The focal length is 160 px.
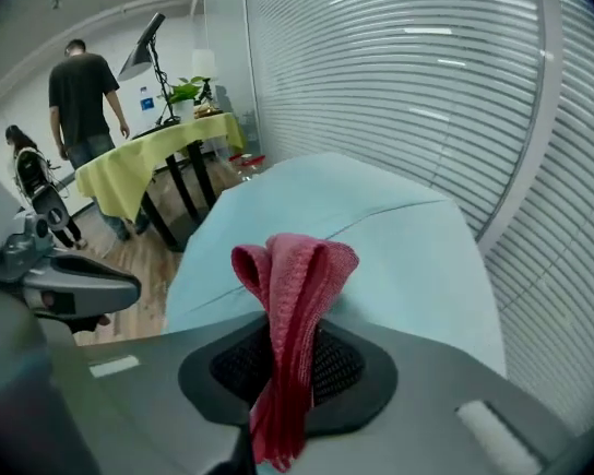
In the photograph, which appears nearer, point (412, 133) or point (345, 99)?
point (412, 133)

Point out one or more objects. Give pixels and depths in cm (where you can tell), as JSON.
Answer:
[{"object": "umbrella", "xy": [379, 228], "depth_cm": 22.4}, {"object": "person", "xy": [84, 108]}, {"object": "cloth", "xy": [294, 277], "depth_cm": 8.5}]

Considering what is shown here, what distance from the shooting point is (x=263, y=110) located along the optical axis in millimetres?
808

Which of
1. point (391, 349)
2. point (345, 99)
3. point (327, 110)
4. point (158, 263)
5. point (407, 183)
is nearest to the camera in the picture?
point (391, 349)

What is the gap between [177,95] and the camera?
1.553ft

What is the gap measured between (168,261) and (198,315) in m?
1.08

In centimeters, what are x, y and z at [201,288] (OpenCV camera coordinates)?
(-17.9, 10.0, 28.1)

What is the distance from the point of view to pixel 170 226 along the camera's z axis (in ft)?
4.20

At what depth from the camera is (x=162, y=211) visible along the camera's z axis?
59.87 inches

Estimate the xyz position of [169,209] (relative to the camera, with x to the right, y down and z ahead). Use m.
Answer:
(-1.412, -0.294, 1.538)

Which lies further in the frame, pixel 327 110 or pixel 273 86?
pixel 273 86

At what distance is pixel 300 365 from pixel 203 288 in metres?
0.27

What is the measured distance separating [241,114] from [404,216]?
1.35 meters

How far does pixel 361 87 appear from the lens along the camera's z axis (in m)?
0.34

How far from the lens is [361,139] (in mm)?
439

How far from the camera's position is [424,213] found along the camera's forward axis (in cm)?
22.7

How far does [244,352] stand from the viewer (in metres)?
0.07

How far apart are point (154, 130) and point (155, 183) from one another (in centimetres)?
241.7
